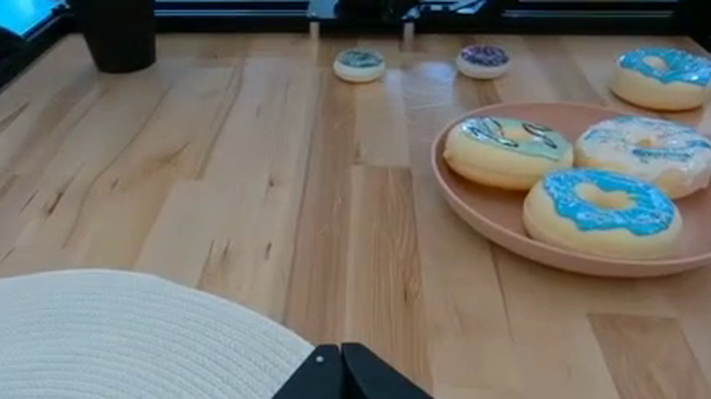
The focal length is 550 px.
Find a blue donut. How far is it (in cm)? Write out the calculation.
Pixel: (647, 218)
Opposite edges: (552, 197), (674, 206)
Size in the image = √((674 − 552)² + (206 − 197)²) = 122 px
True size ≈ 6.6 cm
Depth = focal length × true size ÷ size in the image = 550 × 6.6 ÷ 122 = 29.8 cm
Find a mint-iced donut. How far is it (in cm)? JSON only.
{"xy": [666, 78], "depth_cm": 43.9}
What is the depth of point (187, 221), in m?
0.369
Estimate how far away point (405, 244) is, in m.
0.344
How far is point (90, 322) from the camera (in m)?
0.296
